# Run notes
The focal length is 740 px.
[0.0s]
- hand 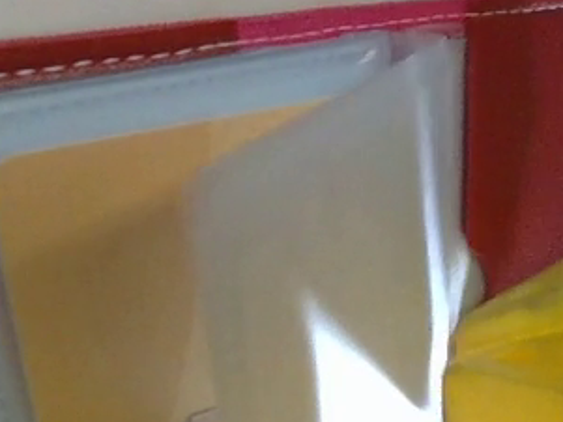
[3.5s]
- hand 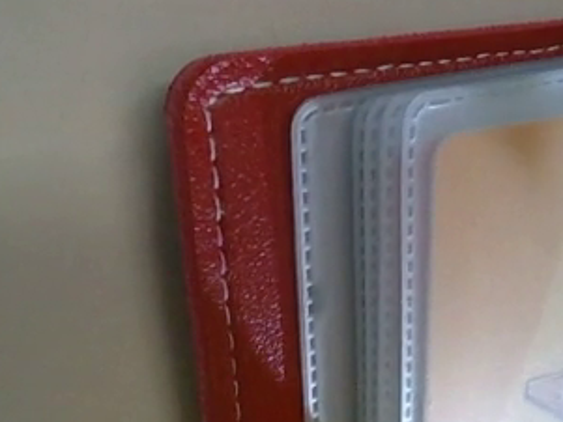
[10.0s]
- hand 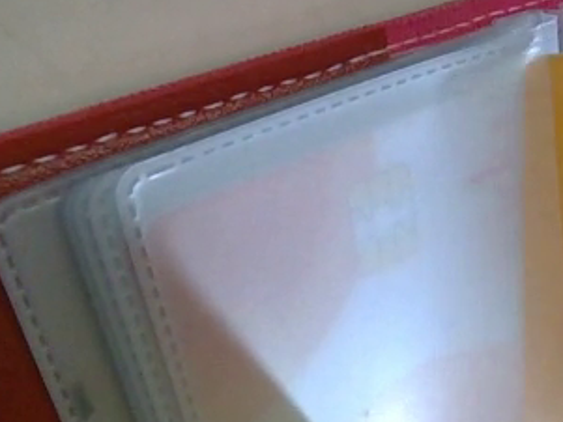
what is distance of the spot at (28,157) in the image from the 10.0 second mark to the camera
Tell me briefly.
72 millimetres.
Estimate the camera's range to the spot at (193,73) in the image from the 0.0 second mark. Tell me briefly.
It's 87 millimetres away.
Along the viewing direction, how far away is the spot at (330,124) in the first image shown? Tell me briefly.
Depth: 101 millimetres.
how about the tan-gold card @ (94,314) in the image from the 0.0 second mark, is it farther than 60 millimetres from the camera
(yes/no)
Yes.
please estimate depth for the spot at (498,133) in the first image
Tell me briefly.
It's about 125 millimetres away.
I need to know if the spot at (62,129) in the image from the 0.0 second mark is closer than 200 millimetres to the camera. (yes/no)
Yes.
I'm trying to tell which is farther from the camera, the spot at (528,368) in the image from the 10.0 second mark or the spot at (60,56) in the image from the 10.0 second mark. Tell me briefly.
That would be the spot at (528,368) in the image from the 10.0 second mark.
